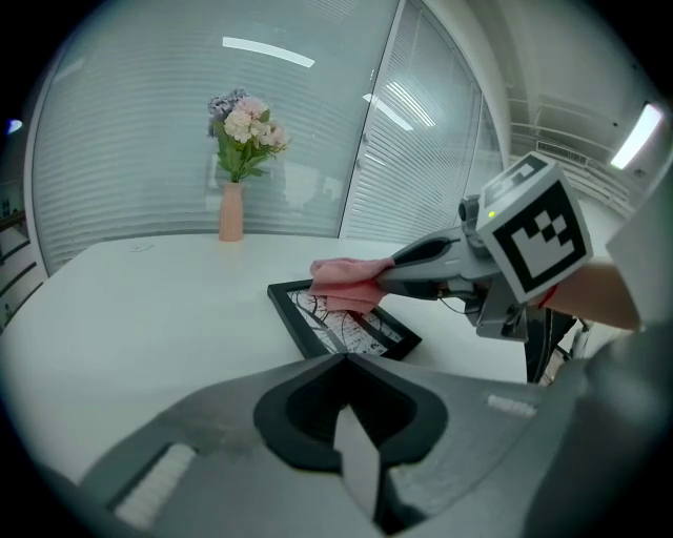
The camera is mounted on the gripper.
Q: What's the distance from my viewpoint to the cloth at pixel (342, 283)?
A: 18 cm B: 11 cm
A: A: 18 cm
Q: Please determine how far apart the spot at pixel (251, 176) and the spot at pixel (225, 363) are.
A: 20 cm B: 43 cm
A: B: 43 cm
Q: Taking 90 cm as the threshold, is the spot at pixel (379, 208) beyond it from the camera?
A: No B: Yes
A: A: No
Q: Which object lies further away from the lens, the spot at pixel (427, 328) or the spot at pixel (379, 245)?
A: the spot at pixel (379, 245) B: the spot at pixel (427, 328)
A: A: the spot at pixel (379, 245)
